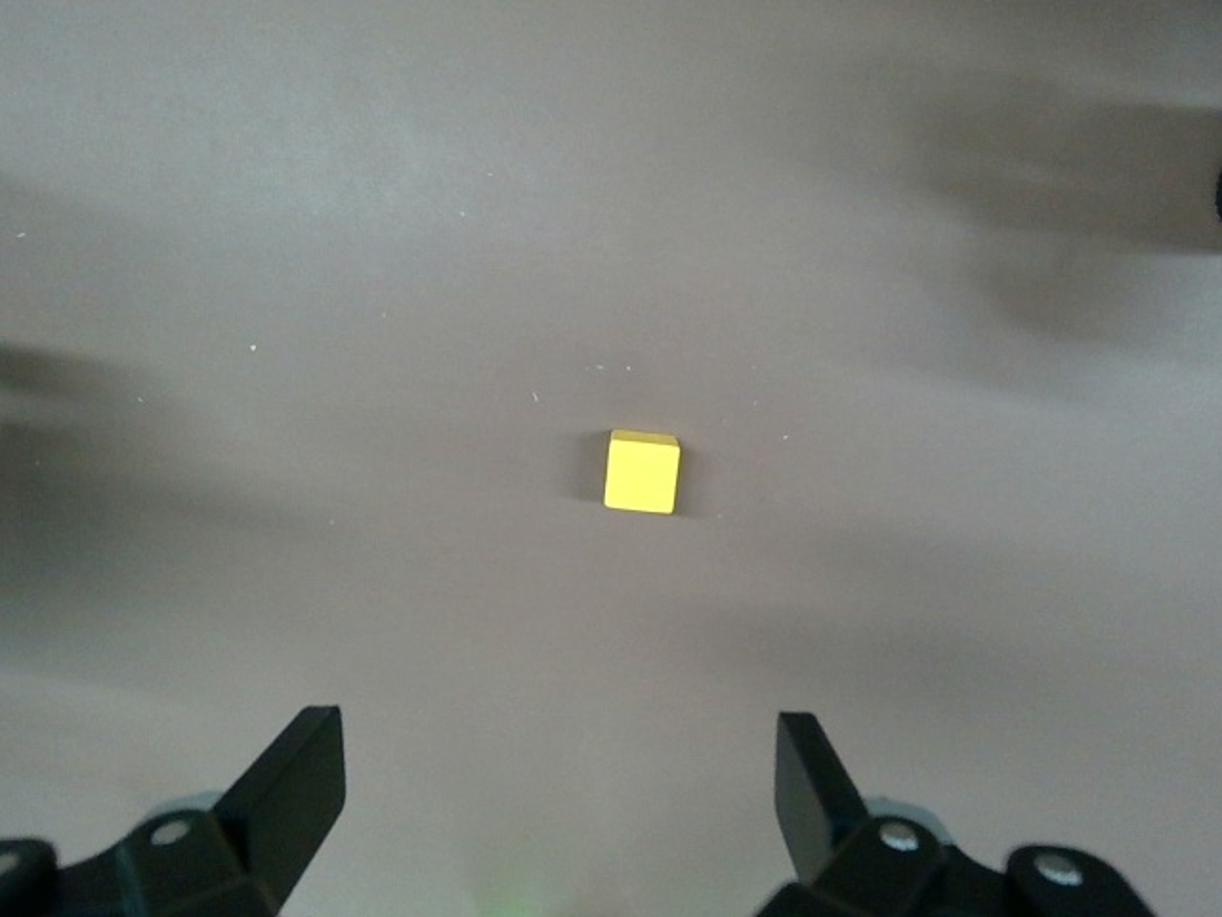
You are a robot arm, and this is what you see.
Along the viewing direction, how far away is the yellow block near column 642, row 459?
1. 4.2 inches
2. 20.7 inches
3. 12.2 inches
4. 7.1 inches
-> 2.
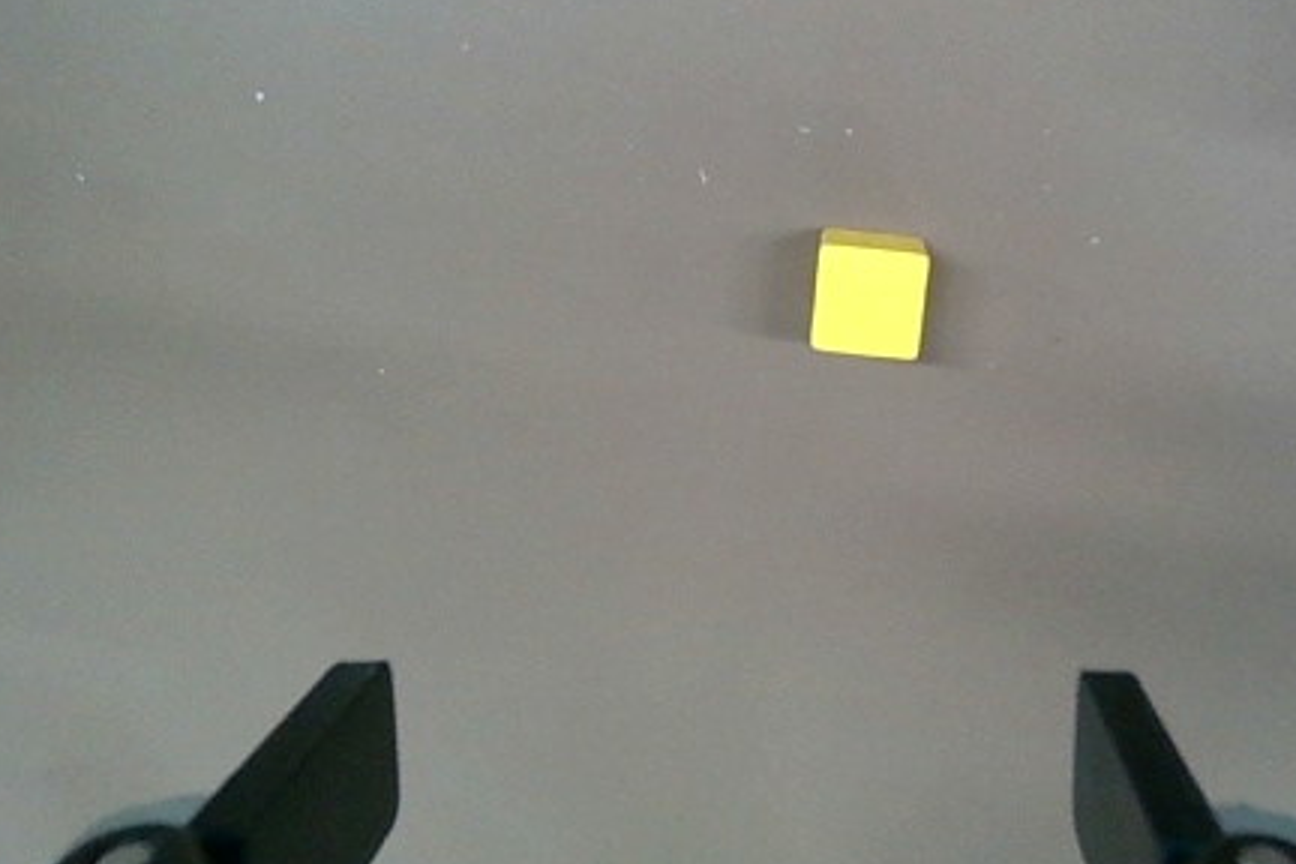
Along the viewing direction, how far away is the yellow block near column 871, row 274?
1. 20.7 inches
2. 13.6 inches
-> 1.
